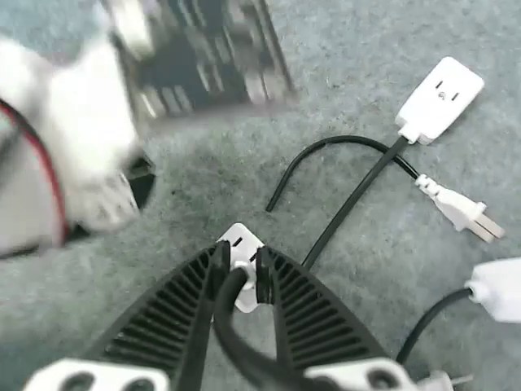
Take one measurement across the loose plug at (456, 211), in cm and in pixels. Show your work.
True size ≈ 1.9 cm
Edge pixels: (451, 223), (465, 196)
Apparent size = √((465 − 451)² + (223 − 196)²) = 30 px
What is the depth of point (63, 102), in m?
0.104
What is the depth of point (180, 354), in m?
0.079
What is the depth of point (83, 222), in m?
0.115
